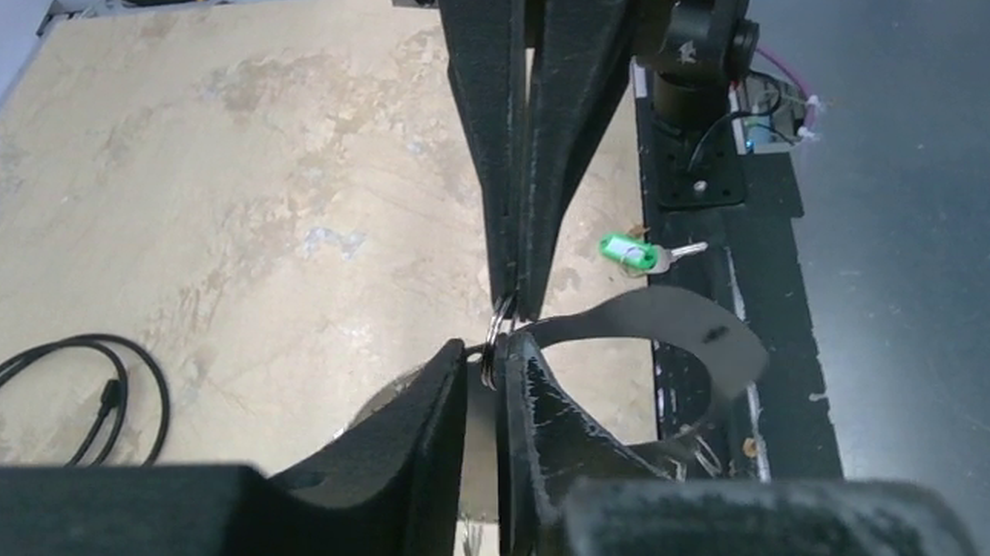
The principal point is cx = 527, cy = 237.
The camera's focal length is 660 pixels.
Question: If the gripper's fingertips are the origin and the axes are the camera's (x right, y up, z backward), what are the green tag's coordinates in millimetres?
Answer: (85, 16, -378)

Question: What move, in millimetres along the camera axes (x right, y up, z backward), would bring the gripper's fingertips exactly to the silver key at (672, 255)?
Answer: (121, 10, -366)

